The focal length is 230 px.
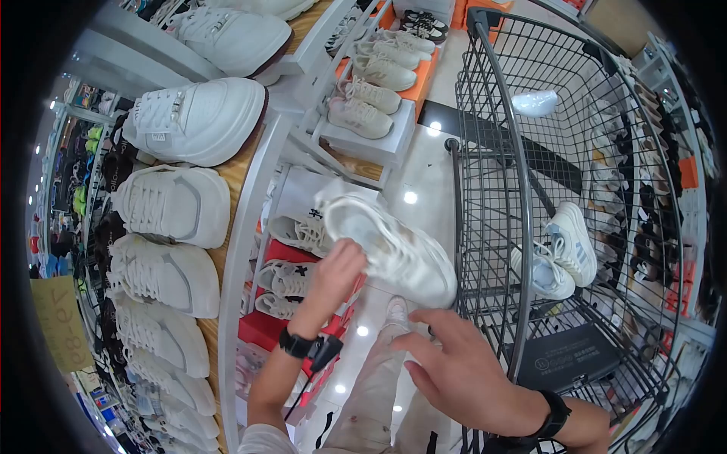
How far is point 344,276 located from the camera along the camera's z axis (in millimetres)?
305

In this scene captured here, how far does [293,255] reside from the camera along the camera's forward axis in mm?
660

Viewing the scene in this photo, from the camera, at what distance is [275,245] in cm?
64.6

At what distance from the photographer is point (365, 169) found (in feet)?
3.192

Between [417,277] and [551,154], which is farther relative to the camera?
[551,154]

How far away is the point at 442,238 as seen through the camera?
38.09 inches

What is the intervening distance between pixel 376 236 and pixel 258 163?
0.212 meters

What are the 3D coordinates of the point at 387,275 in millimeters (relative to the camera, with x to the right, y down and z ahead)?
(20, 54, 333)

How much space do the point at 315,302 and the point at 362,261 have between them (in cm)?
9.3

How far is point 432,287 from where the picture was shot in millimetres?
343

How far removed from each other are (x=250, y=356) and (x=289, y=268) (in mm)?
289

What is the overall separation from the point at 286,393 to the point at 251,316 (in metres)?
0.440

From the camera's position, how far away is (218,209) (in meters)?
0.197

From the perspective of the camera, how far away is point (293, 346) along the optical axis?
298 mm

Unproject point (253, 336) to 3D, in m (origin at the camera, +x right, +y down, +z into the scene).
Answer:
(-0.374, 0.308, 0.605)

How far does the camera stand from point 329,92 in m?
0.722

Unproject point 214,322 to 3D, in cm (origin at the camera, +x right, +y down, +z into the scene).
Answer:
(-21.9, 11.6, 24.7)

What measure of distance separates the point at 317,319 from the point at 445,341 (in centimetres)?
20.0

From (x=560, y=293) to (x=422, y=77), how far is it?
82.9 centimetres
